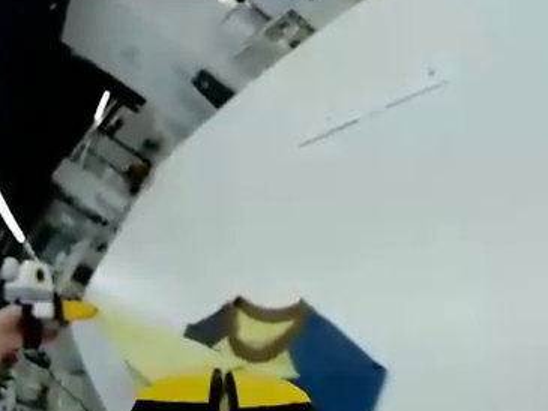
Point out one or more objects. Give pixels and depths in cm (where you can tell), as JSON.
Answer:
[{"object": "blue sleeve", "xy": [337, 372], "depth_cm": 23.1}, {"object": "garment", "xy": [153, 338]}, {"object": "collar", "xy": [263, 315], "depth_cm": 34.8}]

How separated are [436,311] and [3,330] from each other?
0.583 meters

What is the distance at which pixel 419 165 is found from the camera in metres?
0.310

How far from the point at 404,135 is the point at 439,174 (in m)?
0.089

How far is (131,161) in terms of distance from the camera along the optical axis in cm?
544.0

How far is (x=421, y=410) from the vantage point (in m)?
0.167

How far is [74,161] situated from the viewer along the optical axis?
4829mm

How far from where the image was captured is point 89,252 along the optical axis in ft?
16.242

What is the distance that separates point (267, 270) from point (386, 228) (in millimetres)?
171

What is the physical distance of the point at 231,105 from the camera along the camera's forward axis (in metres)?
1.260

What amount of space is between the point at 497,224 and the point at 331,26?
878 mm

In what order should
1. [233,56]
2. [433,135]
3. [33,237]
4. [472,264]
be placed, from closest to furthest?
[472,264] < [433,135] < [233,56] < [33,237]

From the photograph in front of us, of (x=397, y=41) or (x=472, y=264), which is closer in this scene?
(x=472, y=264)

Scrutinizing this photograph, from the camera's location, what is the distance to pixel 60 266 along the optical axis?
4654mm

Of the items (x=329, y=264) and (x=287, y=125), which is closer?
(x=329, y=264)

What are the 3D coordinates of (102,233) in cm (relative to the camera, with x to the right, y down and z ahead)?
(-307.1, 47.2, 515.3)

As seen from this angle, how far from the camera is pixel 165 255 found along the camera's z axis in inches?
30.37

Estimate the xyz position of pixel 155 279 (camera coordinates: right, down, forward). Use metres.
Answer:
(-0.289, 0.182, 0.730)
